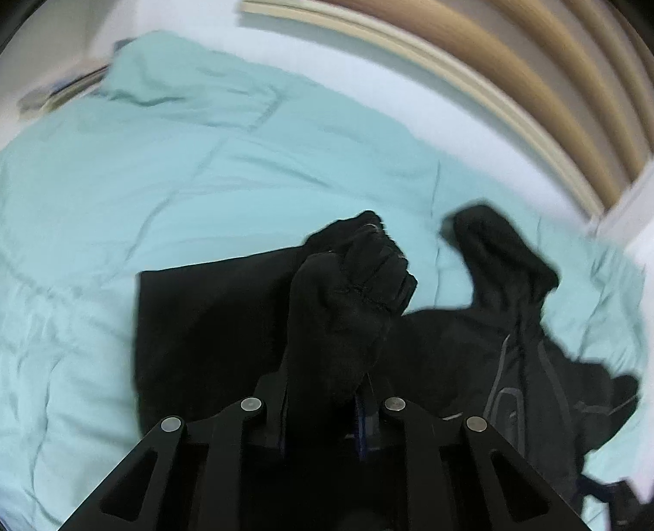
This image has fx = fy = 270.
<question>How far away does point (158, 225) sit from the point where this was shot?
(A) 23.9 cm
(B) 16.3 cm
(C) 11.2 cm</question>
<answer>(A) 23.9 cm</answer>
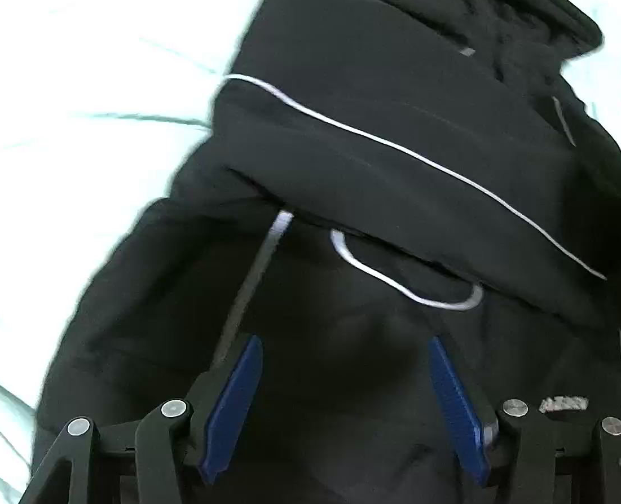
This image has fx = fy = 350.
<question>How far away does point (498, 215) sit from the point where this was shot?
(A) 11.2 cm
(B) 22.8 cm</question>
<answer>(B) 22.8 cm</answer>
